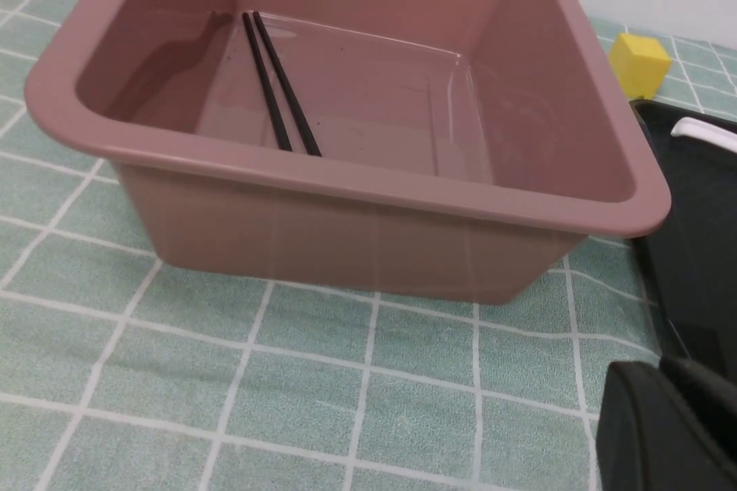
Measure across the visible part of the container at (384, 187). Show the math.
Physical size: about 20.8 cm
Edges: (81, 152), (651, 152)
Size in pixels = 651 - 81 = 570 px
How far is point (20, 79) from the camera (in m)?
0.32
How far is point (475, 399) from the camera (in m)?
0.25
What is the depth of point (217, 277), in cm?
26.2
